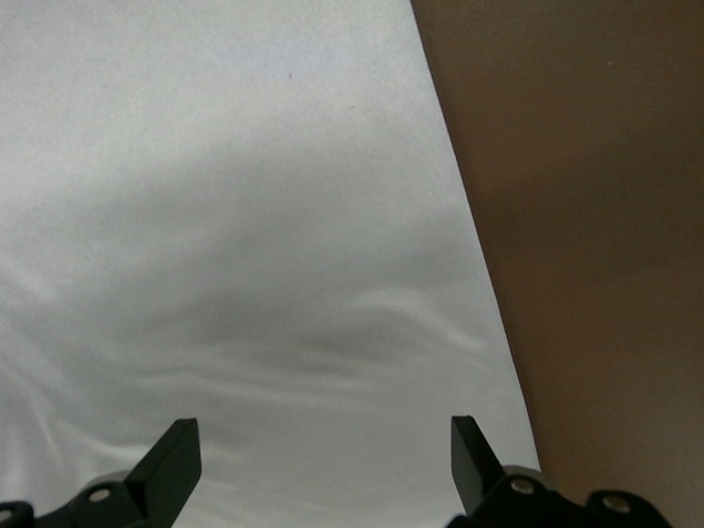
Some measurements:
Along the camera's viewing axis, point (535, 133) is 21 centimeters out.
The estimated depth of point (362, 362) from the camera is 26 centimeters.
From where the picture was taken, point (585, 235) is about 23 centimeters away.
